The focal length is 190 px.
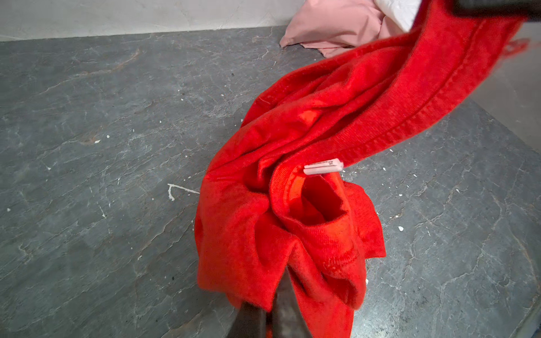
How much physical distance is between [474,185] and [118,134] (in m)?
0.622

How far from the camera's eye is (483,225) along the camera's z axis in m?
0.310

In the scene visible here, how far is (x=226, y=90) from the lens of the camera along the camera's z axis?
1.229 feet

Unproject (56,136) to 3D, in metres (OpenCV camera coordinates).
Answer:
(-0.305, -0.032, 0.269)

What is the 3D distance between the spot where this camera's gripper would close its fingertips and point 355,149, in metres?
0.075

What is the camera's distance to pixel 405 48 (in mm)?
88

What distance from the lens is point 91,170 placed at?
0.253m

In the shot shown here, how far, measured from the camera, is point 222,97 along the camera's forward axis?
363mm

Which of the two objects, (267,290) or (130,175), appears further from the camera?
(130,175)

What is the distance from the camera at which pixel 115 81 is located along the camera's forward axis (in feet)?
1.110

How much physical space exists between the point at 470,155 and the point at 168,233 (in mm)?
575

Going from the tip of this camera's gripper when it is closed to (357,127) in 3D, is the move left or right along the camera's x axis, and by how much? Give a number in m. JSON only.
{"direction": "right", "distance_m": 0.046}

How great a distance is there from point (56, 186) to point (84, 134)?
79 millimetres

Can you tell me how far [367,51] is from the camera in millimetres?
103

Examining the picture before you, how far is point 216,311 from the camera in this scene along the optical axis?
0.653 feet

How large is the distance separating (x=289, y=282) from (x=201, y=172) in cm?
23.0

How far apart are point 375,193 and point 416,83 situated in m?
0.262

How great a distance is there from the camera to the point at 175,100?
0.339m

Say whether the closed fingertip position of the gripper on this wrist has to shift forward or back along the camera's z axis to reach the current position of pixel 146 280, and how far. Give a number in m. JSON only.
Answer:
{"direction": "forward", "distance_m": 0.108}

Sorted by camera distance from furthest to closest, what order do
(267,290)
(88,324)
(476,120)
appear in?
(476,120) > (88,324) > (267,290)

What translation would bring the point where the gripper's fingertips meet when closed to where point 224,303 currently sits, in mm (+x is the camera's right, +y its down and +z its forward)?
(-49, 92, 109)

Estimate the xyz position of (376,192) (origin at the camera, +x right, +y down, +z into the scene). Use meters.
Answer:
(0.174, 0.048, 0.310)

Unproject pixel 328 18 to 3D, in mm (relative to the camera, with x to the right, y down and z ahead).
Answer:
(134, -310, 439)

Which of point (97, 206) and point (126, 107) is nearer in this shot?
point (97, 206)

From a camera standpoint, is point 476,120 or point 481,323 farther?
point 476,120

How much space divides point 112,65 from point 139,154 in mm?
212

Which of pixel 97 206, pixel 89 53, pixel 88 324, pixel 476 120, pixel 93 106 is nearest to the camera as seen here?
pixel 88 324
